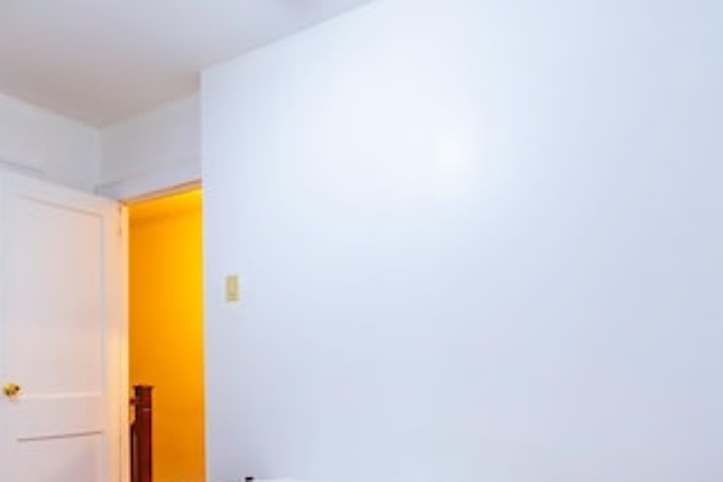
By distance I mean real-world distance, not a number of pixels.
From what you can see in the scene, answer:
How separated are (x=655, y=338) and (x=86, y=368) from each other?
2.81 meters

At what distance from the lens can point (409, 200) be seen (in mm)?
2397

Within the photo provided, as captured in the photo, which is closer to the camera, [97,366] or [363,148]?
[363,148]

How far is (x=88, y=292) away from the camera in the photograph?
3.34m

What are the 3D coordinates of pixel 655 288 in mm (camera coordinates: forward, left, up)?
(1928, -872, -156)

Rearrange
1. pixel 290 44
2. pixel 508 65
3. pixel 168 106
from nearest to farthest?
pixel 508 65 < pixel 290 44 < pixel 168 106

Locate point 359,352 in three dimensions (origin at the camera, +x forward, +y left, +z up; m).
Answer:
(2.40, 0.02, -0.45)

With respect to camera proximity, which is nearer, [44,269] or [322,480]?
[322,480]

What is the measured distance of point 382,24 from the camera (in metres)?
2.59

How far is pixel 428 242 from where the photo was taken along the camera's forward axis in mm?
2328

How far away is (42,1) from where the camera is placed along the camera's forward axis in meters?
2.47

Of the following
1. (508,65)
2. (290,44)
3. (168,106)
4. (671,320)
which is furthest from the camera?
(168,106)

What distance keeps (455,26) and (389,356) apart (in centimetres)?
125

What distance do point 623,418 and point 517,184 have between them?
32.8 inches

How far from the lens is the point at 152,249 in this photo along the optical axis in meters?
5.31

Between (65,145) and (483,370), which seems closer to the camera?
(483,370)

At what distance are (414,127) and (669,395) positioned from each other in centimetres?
128

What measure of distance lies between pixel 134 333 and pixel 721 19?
4737 mm

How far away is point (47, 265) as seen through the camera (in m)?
3.14

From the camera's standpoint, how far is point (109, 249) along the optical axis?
352 centimetres

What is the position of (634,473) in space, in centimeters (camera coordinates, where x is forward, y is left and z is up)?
(185, -82, -71)

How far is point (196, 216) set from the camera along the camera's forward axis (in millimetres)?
5146

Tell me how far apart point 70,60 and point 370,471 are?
2.36 meters
